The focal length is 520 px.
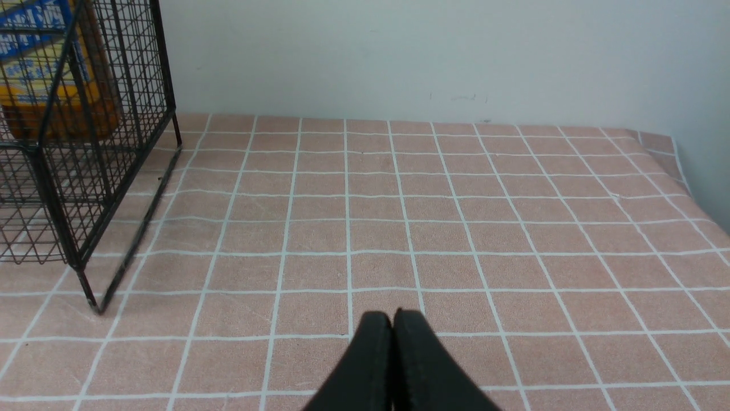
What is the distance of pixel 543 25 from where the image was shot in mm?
565

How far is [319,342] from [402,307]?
68 mm

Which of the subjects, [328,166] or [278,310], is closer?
[278,310]

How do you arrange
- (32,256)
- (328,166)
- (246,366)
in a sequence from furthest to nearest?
1. (328,166)
2. (32,256)
3. (246,366)

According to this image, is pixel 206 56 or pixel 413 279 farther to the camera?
pixel 206 56

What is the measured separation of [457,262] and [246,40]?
1.111ft

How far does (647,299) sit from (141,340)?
0.368 metres

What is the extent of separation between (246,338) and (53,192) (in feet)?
0.475

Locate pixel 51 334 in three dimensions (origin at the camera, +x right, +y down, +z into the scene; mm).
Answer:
(-214, 79, 342)

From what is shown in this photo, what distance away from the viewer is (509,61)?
58.8cm

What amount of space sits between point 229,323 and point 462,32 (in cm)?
39.5

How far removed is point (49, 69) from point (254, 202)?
0.612 feet

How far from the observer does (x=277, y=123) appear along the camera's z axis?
619 millimetres

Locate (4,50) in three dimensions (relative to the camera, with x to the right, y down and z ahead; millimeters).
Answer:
(-271, -120, 377)

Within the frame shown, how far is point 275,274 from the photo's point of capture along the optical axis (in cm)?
40.0

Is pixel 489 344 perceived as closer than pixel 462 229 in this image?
Yes

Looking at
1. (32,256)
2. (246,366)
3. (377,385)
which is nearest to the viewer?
(377,385)

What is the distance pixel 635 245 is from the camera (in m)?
0.454

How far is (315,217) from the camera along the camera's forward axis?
1.523ft

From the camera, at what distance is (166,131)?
585 millimetres

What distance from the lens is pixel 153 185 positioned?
0.493m

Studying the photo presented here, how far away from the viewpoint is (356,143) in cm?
58.5

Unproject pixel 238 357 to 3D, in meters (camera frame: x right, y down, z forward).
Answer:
(-0.088, 0.092, 0.333)
